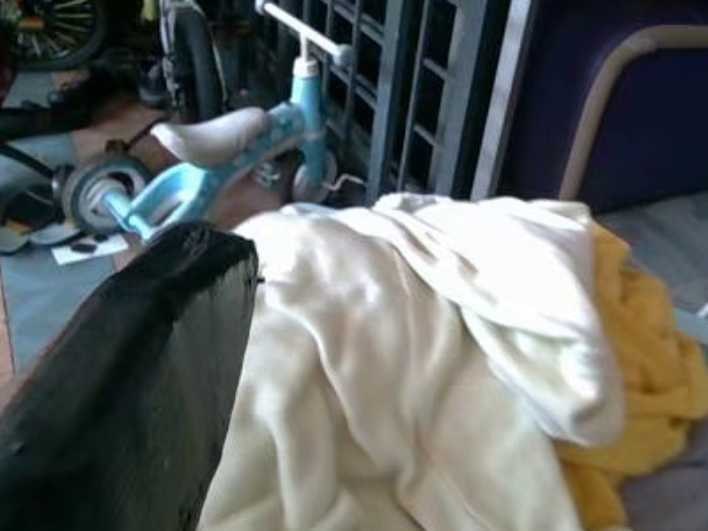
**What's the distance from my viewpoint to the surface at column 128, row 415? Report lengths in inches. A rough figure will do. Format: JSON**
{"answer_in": 3}

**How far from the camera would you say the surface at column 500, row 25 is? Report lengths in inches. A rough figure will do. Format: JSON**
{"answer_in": 40}

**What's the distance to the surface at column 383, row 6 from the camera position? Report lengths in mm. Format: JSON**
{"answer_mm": 1187}

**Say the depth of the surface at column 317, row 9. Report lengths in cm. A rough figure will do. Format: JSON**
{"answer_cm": 137}

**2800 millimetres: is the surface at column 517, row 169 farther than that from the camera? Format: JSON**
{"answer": false}

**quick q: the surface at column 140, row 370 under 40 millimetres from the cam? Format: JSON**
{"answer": false}

